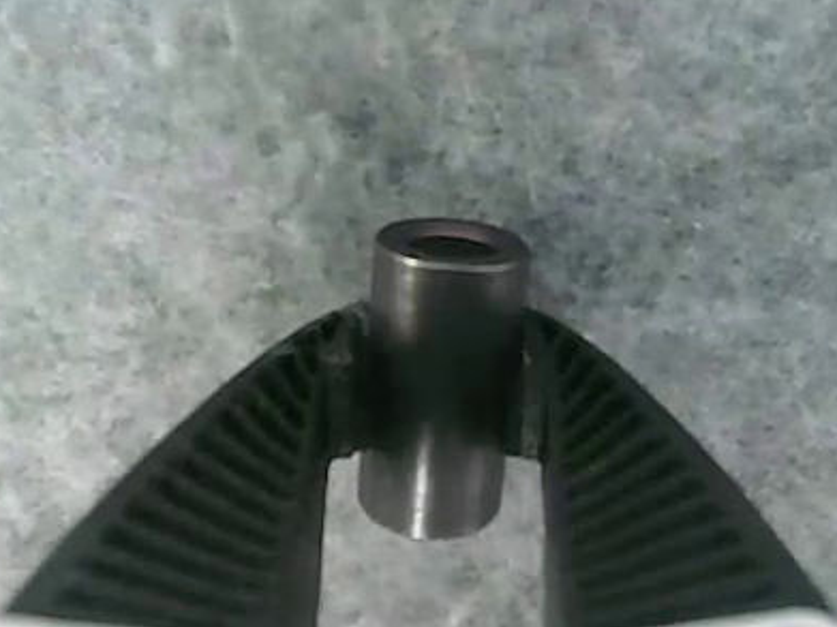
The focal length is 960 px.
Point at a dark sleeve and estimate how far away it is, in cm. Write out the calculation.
Pixel: (444, 309)
Edges: (434, 537), (452, 218)
Size in the image = √((452 - 434)² + (537 - 218)²) = 320 px
True size ≈ 3.8 cm
Depth = focal length · true size / size in the image = 960 · 3.8 / 320 = 11.4 cm
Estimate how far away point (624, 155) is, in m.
0.122
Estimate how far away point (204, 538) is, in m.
0.087
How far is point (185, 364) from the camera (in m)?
0.133
